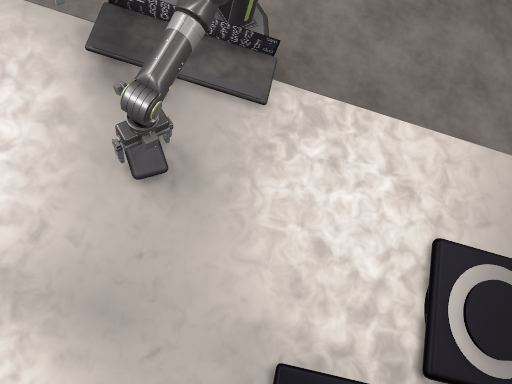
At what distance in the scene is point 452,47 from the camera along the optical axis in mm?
2492

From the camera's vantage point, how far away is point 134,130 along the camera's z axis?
0.974 meters

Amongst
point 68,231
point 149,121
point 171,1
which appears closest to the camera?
point 149,121

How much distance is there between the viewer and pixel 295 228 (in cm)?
117.3

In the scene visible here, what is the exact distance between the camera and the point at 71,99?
45.36 inches

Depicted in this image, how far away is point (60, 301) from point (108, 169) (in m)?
0.323

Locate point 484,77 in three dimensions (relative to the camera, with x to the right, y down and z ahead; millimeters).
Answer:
(1233, -618, 2474)

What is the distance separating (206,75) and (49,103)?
40.1 cm

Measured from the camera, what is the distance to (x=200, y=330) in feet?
3.431

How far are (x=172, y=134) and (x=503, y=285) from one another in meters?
0.942

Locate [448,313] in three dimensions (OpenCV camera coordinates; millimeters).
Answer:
(480, 303, 1143)

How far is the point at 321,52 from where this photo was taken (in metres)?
2.291

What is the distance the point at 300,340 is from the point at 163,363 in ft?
1.049

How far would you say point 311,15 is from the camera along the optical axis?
7.713ft

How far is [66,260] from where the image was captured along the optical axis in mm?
1031

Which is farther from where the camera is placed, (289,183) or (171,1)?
(171,1)

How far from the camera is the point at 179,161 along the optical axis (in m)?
1.162

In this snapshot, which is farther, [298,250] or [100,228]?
[298,250]

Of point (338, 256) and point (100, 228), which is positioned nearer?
point (100, 228)

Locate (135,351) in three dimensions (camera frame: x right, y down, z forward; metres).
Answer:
(-0.264, 0.349, 1.003)

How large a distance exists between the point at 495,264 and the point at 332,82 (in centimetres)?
128.6

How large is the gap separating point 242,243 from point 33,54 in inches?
28.21

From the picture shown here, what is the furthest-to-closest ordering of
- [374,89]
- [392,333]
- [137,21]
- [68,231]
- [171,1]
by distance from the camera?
[374,89] → [171,1] → [137,21] → [392,333] → [68,231]
